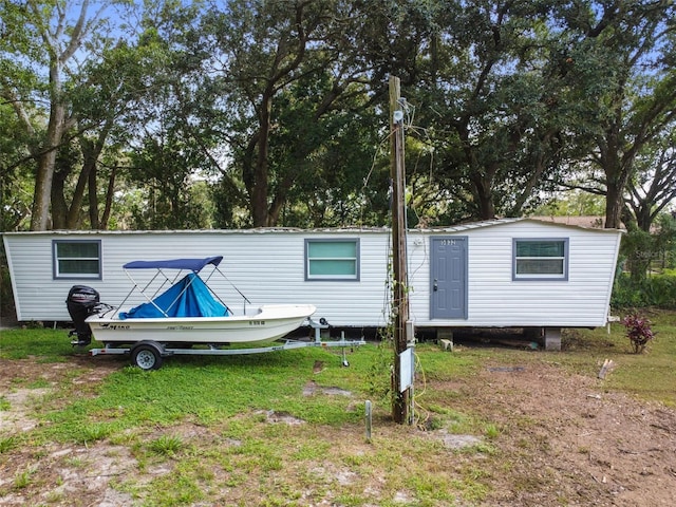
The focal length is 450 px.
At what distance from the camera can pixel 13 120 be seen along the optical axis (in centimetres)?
1358

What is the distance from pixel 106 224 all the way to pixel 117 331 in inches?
501

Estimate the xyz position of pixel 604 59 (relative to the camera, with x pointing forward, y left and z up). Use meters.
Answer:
(10.73, -6.32, 4.59)

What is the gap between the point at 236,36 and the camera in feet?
38.7

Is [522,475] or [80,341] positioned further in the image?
[80,341]

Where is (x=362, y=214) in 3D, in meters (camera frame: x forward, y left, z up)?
(17.00, -0.93, 1.45)

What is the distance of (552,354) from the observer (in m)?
8.66

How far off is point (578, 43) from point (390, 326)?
10118 millimetres

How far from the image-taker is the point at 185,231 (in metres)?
9.40

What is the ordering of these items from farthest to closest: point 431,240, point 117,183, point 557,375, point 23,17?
point 117,183
point 23,17
point 431,240
point 557,375

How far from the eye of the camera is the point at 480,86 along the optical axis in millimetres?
12195

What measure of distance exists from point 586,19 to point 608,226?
7323 millimetres

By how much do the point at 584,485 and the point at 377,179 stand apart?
13724 mm

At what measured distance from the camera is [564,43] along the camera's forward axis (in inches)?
444

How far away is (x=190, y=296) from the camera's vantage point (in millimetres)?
6898

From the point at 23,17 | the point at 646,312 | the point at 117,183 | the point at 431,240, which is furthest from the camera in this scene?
the point at 117,183

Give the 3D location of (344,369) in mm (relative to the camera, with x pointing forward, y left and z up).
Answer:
(7070, -107, -1807)

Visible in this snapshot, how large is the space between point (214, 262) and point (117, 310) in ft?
6.46

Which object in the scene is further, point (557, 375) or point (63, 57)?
point (63, 57)

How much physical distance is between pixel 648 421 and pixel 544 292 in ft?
14.0

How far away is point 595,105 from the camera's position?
11.5m

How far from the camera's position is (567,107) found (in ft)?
36.4

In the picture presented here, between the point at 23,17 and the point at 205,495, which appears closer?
the point at 205,495
